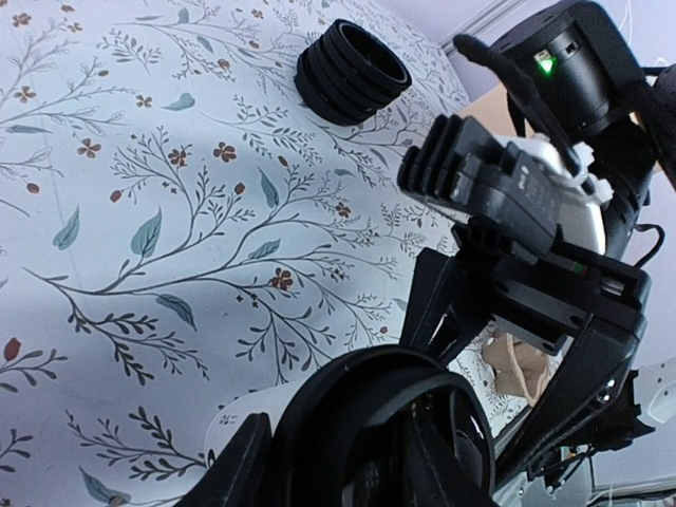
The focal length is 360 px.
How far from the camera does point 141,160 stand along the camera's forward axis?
0.193 metres

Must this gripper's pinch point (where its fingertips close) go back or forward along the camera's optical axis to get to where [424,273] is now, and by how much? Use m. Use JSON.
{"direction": "forward", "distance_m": 0.075}

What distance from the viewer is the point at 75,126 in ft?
0.555

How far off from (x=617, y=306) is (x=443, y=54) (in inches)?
29.26

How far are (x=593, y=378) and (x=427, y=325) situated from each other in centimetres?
7.9

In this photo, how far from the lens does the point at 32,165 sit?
14.6 centimetres

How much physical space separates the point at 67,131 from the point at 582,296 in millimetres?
271

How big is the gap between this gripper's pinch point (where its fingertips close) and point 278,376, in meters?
0.116

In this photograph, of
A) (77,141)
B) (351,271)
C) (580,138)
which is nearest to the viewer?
(580,138)

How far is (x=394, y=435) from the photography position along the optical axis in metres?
0.084

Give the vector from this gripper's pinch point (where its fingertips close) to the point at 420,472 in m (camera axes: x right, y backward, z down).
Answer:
(0.019, 0.025, -0.001)

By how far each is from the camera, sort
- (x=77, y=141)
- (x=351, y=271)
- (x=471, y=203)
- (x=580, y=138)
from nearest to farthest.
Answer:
(x=471, y=203)
(x=580, y=138)
(x=77, y=141)
(x=351, y=271)

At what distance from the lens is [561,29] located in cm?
11.9

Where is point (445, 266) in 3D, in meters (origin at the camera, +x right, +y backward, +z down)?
(0.050, -0.160, 0.008)

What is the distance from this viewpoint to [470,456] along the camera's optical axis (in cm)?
10.7

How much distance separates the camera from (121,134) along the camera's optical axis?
0.189 metres

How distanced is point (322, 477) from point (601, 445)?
1.424ft

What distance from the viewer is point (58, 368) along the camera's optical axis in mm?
128

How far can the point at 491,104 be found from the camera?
1.485 ft

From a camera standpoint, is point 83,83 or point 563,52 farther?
point 83,83

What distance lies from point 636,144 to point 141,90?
1.018 ft

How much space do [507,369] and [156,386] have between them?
31.3 cm

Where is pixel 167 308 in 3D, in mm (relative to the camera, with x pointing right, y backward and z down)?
(-89, -175, 32)

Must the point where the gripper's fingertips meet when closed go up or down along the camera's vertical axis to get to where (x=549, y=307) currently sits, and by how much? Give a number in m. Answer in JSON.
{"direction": "up", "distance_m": 0.027}

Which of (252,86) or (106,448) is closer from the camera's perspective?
(106,448)

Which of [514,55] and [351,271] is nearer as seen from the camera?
[514,55]

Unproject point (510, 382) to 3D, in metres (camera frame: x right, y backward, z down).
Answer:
(0.180, -0.322, 0.138)
